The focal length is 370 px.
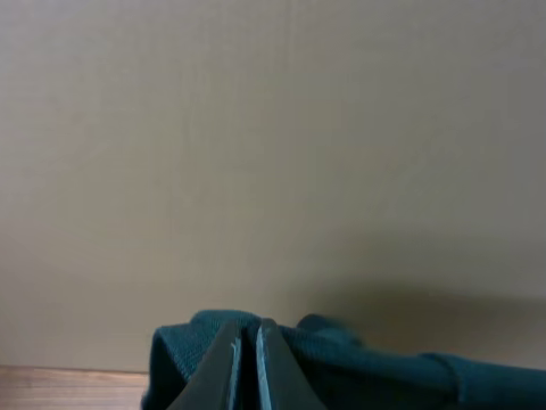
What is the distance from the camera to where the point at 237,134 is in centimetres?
30.1

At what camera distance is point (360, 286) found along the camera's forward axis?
41.2 cm

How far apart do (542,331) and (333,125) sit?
38.5 cm

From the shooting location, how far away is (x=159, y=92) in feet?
0.93

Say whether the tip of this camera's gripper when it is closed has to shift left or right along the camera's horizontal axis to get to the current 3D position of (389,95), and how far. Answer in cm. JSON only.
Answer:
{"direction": "right", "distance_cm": 9.0}

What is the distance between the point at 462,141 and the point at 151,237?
29.7 centimetres

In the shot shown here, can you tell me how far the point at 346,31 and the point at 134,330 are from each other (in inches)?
17.45

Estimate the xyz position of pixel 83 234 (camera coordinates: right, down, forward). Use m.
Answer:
(-0.201, 0.031, 0.380)

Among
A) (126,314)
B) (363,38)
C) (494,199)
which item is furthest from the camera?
(126,314)

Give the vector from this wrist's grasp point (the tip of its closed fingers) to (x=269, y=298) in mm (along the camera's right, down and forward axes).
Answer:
(1, 76, 339)

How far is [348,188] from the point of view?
32.8cm

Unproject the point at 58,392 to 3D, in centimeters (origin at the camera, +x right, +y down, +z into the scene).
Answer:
(-33.0, 28.8, 54.4)

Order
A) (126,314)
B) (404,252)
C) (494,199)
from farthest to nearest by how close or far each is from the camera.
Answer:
(126,314) → (404,252) → (494,199)

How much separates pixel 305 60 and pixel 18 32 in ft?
0.69

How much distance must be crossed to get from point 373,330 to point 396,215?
0.626 feet

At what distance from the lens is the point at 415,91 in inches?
10.60

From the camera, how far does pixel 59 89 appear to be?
282 mm

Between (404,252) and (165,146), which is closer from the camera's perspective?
(165,146)

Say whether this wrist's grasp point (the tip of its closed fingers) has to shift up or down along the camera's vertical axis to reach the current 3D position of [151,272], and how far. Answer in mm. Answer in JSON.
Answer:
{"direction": "down", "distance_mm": 43}

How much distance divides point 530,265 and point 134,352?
507 mm

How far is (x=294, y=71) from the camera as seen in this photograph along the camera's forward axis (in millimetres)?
266

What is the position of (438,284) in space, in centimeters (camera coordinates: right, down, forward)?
(17.7, 8.5, 40.6)

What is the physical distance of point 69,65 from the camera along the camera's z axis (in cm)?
27.1

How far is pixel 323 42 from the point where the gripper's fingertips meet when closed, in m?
0.22

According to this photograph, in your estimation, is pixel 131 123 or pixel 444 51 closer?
pixel 444 51

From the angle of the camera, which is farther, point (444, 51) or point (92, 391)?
point (92, 391)

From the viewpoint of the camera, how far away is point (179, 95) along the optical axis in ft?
0.93
